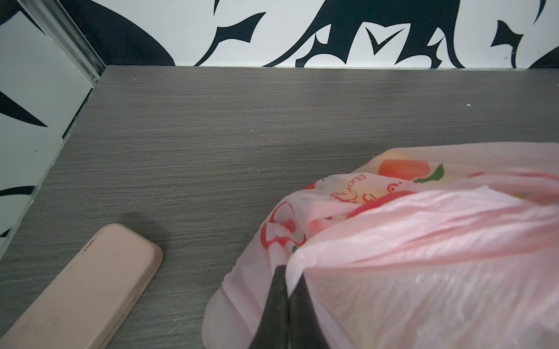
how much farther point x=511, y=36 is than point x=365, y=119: 4 inches
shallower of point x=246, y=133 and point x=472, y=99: point x=246, y=133
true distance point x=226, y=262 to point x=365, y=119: 12 inches
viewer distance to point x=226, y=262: 9 inches
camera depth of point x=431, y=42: 17 inches
